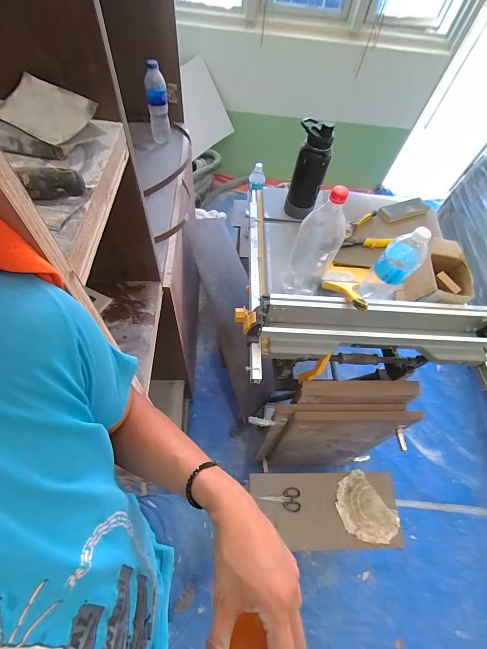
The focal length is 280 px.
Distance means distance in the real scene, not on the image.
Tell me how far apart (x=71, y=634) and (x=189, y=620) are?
3.826 feet

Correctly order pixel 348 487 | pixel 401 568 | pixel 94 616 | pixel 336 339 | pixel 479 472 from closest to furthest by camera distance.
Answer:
pixel 94 616 < pixel 336 339 < pixel 348 487 < pixel 401 568 < pixel 479 472

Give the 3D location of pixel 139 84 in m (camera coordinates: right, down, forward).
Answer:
(-0.330, -0.764, 0.907)

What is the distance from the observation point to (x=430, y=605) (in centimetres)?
113.3

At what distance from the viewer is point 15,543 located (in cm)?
19.3

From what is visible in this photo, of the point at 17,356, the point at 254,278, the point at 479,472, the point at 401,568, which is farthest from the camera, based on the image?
the point at 479,472

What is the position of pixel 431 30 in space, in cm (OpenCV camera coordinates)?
(105.2, -164.6, 159.2)

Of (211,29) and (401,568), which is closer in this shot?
(401,568)

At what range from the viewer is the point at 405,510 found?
1.279 meters

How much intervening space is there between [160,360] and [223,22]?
162.5 centimetres

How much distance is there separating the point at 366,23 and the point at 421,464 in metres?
2.320

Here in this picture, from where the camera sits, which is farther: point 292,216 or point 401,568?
point 401,568

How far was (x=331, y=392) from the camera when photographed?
80.8 centimetres

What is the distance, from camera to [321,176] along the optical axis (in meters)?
0.781

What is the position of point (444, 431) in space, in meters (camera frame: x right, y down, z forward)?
(1.040, 0.552, 1.471)

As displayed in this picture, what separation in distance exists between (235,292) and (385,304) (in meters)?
0.515

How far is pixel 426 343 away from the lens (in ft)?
2.239

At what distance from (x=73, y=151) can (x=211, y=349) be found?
1.271 meters

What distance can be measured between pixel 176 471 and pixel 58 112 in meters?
0.446

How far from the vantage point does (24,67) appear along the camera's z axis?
1.083 feet

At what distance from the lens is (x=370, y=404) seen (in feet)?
2.783

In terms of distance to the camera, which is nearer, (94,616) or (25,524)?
(25,524)

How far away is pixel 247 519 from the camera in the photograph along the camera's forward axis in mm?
307
